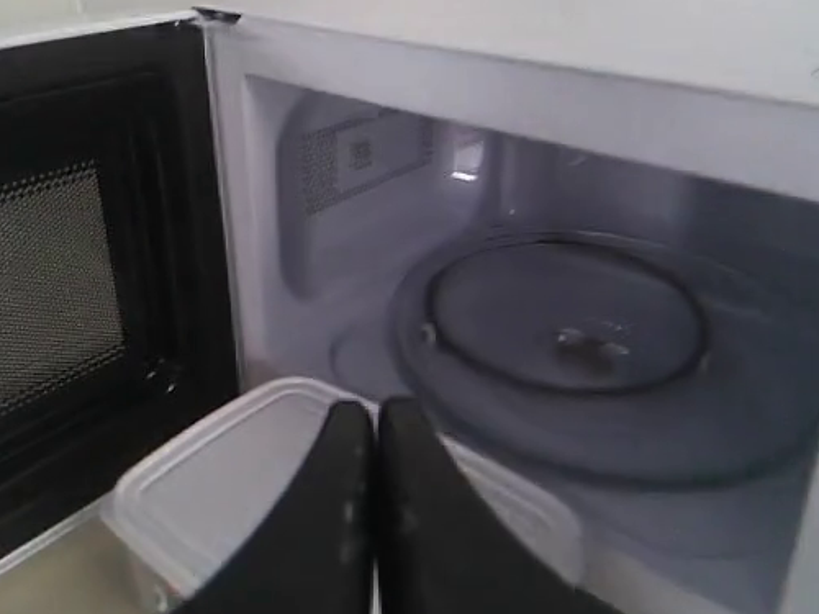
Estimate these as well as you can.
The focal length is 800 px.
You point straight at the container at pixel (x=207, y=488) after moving 0.072 meters to the left and 0.157 meters down.
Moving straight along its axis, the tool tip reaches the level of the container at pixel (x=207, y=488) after 0.198 meters.
